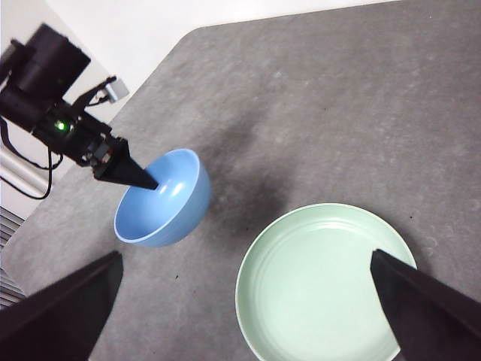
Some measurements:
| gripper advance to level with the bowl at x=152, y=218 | 30.7 cm |
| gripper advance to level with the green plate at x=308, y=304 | 19.8 cm |
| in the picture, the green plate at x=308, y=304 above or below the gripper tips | below |
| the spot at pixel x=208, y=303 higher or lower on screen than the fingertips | lower |
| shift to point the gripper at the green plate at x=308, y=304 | 6.8 cm right / 19.5 cm down |
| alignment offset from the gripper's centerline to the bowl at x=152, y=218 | 12.8 cm left / 14.4 cm down |
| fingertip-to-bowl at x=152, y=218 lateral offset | 12.8 cm left |
